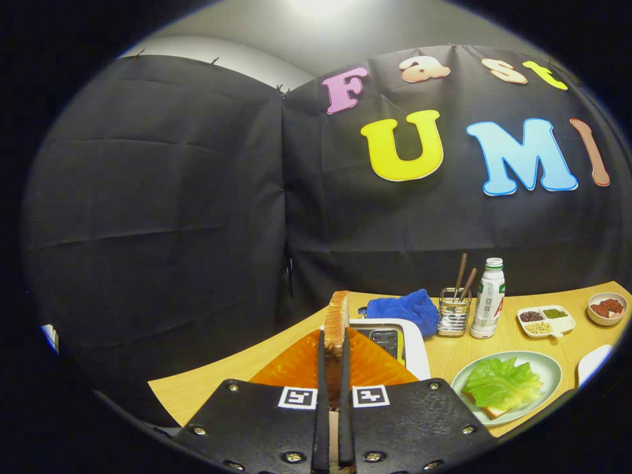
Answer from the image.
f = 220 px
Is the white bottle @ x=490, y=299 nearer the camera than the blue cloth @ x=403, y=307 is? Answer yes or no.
Yes
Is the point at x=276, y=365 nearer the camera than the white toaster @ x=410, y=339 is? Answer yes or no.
Yes
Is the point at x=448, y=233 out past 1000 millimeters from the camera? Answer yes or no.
No
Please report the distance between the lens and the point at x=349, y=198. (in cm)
83.0 centimeters
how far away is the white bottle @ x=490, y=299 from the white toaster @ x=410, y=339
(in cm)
28.9 centimeters
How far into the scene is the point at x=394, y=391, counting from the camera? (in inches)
2.3 inches
